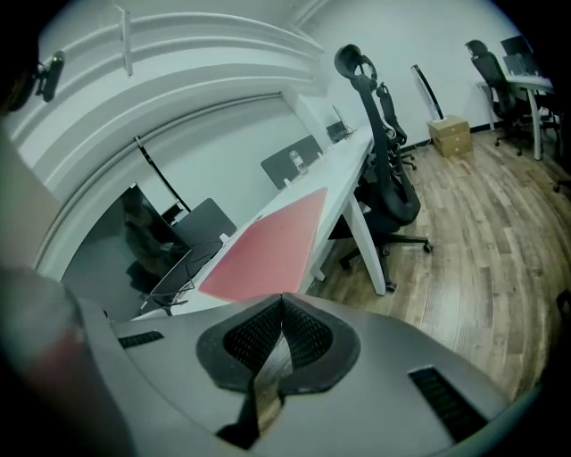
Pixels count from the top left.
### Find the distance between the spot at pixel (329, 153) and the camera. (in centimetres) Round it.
103cm

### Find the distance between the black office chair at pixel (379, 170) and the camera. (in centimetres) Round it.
44cm

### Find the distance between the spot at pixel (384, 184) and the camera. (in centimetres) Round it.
46cm

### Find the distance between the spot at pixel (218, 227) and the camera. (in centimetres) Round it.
67cm

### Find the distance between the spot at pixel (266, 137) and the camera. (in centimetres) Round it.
122cm

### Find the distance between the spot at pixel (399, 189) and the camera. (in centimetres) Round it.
51cm

